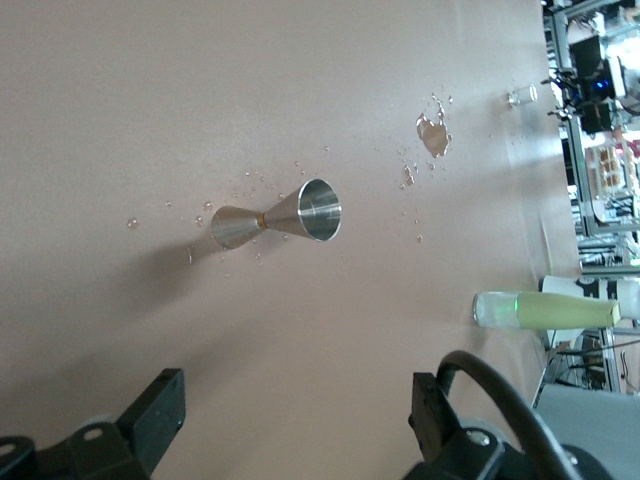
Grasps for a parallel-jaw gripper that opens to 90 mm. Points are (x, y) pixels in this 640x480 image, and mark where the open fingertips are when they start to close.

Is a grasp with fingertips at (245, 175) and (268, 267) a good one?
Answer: No

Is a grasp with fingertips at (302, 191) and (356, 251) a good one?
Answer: No

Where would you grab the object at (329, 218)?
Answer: [[285, 172], [302, 257]]

